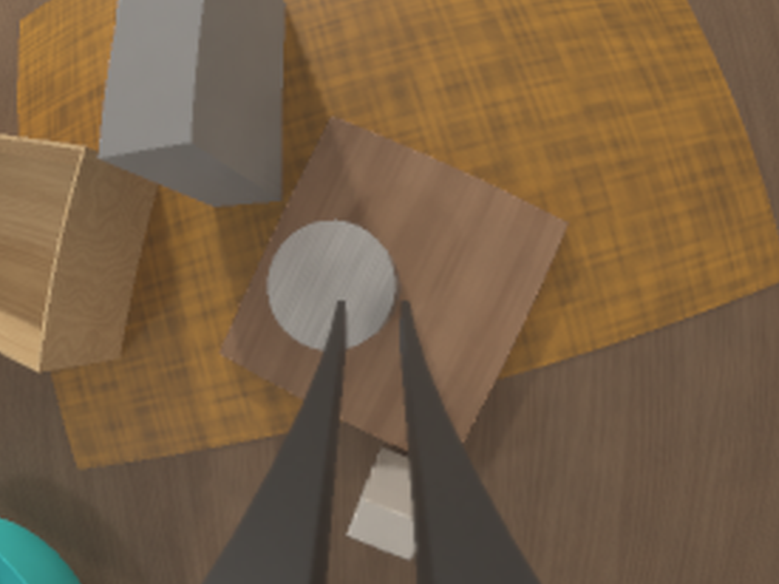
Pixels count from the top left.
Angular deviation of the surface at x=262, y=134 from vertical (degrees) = 0
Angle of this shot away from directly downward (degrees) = 5
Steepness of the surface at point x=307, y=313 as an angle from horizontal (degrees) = 0
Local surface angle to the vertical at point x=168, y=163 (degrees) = 0
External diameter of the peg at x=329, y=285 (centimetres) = 5
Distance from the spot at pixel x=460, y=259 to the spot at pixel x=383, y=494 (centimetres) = 10
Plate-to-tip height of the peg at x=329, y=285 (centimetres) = 3
